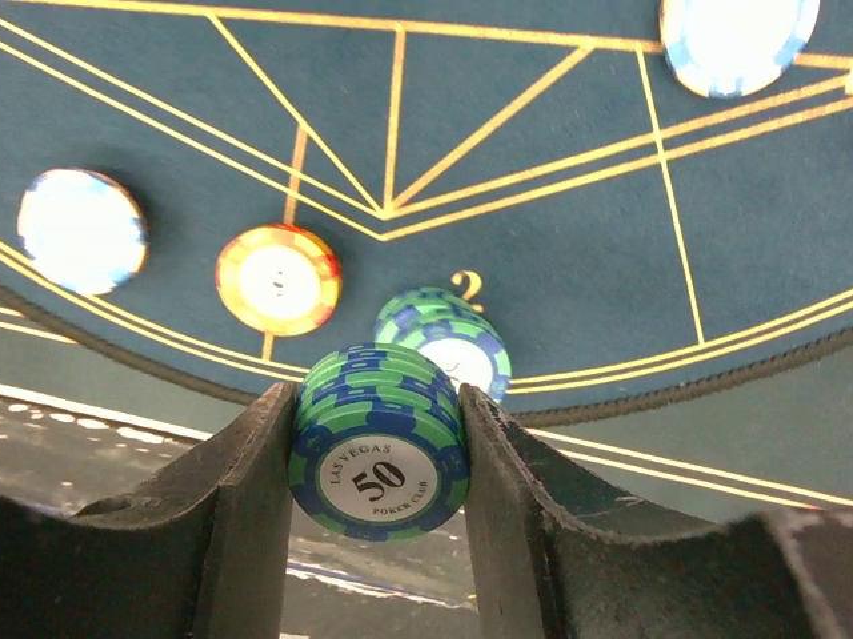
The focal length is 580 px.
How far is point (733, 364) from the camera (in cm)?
21.9
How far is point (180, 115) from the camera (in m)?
0.194
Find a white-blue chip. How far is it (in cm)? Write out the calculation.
Position in the image: (733, 40)
Opposite edges: (665, 49), (803, 49)
Span in pixels = 803 - 665 = 138 px
True span ~ 3.7 cm
Distance = focal length * true span / span in pixels = 580 * 3.7 / 138 = 15.6 cm
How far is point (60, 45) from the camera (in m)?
0.188
